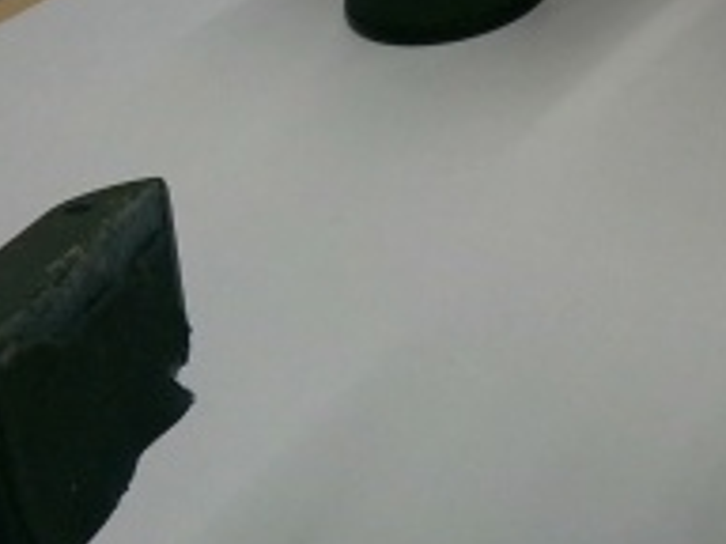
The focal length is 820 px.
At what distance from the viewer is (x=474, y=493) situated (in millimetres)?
159

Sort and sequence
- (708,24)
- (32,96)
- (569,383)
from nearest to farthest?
1. (569,383)
2. (708,24)
3. (32,96)

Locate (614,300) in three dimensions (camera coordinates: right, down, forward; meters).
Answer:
(0.059, 0.007, 0.186)

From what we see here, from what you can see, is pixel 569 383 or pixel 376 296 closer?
pixel 569 383

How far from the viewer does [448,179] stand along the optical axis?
0.236 metres

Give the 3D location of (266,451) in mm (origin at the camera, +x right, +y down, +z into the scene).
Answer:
(-20, 38, 180)

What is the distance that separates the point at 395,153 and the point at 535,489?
12.7 cm

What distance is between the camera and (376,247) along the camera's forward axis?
221 millimetres

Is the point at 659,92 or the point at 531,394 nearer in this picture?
the point at 531,394

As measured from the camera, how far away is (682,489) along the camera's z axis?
14.7cm

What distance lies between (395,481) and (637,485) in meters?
0.047

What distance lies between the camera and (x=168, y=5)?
384 millimetres

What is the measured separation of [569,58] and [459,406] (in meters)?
0.146

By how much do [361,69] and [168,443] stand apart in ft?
0.526

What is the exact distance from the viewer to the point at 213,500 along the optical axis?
0.570 feet

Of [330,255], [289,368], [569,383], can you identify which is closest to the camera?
[569,383]

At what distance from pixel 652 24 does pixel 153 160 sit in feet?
0.578

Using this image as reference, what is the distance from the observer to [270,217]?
0.244m

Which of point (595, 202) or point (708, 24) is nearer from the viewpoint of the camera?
point (595, 202)

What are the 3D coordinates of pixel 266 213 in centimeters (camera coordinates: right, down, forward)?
(-2.7, -1.7, 24.5)

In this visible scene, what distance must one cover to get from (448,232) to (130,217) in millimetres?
135

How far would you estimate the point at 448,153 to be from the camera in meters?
0.246

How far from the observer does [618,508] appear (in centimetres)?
14.8
